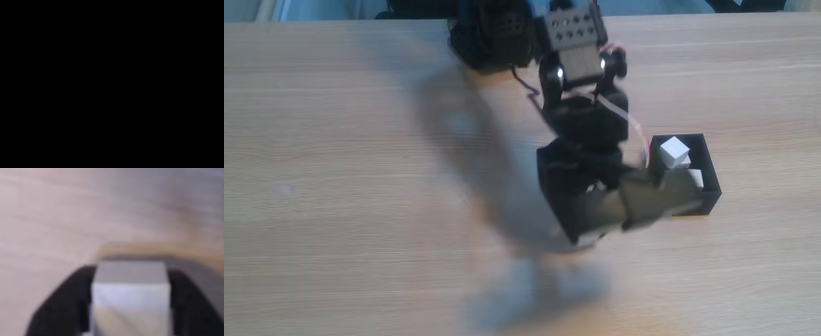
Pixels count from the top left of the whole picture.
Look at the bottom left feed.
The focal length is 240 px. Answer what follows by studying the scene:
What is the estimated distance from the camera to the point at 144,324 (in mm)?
109

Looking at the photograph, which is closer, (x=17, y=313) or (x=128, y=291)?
(x=128, y=291)

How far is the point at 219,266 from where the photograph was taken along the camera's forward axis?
136 mm

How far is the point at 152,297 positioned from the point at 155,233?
0.044 m

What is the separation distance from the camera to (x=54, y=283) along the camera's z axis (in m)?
0.147

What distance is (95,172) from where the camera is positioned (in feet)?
0.453

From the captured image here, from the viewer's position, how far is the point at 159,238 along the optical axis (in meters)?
0.138

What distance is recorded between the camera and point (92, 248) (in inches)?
5.61

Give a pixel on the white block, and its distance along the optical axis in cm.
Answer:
[131, 315], 10.9 cm

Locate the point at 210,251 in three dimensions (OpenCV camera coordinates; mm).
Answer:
(56, -1, 135)

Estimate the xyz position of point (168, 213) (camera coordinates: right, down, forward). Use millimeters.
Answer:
(32, -22, 136)

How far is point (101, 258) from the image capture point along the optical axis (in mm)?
142

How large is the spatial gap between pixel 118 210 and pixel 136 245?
22 mm

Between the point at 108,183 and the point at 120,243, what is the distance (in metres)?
0.034

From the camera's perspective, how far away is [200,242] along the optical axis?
0.136m

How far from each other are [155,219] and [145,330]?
0.061 meters
